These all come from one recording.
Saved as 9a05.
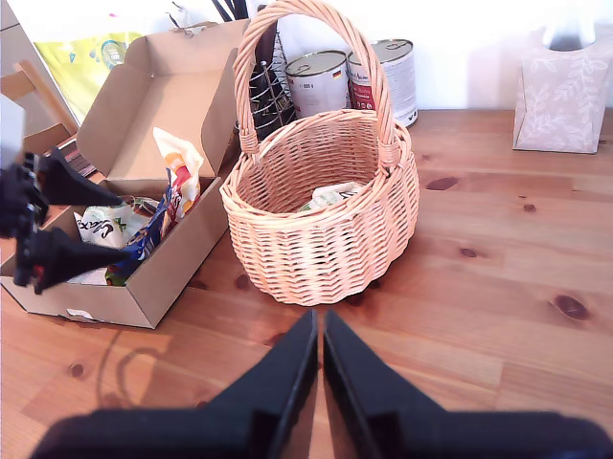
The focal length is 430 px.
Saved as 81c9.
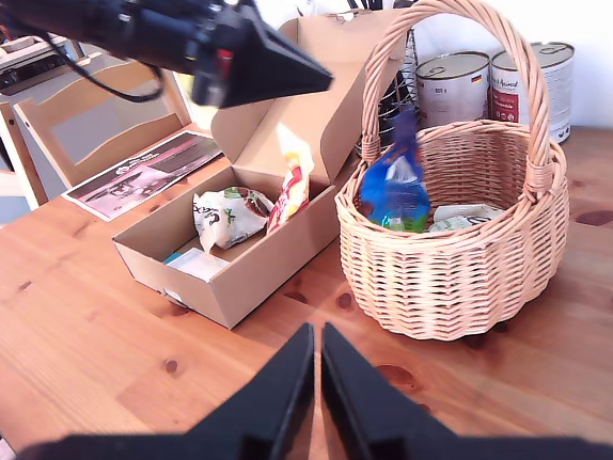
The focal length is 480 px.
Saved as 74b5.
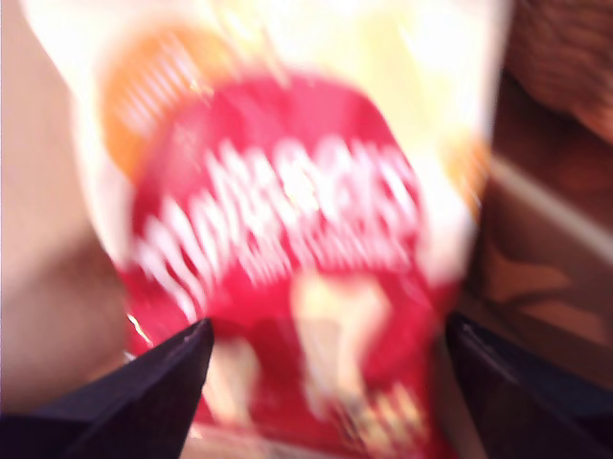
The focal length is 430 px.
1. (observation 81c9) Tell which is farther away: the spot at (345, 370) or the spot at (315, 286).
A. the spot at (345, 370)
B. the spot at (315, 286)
B
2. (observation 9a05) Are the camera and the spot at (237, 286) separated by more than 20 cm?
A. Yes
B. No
A
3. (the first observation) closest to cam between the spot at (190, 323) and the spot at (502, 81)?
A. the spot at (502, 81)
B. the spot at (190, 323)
B
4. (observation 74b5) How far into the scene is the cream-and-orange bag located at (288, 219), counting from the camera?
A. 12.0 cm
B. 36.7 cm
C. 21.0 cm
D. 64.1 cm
A
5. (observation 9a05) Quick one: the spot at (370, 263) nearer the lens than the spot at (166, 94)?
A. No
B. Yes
B
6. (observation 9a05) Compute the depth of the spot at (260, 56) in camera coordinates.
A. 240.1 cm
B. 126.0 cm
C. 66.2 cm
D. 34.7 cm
C
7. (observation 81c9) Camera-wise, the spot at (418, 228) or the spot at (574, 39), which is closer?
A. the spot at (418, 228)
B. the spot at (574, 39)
A
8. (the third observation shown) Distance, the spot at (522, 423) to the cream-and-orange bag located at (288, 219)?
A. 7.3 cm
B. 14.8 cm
A
